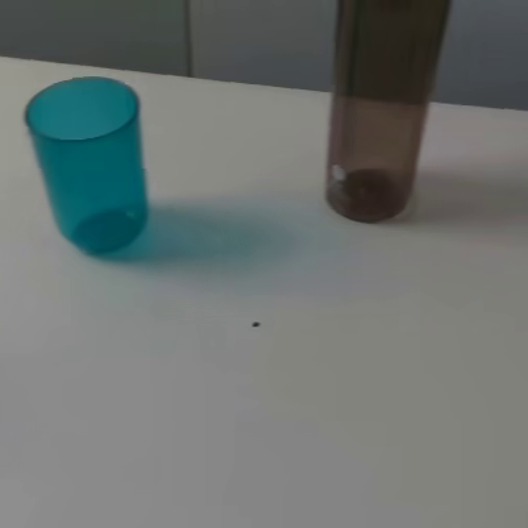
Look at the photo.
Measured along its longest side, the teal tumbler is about twelve centimetres.
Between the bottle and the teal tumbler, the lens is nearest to the bottle.
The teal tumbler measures six centimetres across.
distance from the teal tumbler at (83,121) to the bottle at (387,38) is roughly twenty-two centimetres
